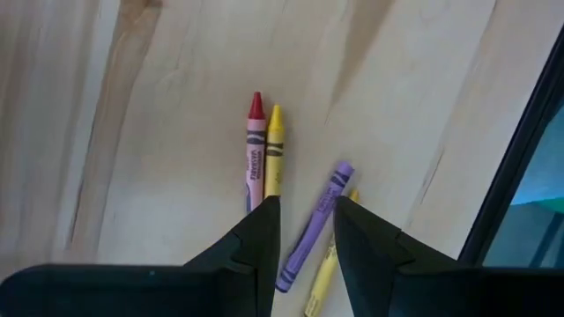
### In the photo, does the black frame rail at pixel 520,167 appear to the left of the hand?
No

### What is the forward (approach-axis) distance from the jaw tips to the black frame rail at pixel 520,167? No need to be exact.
72 mm

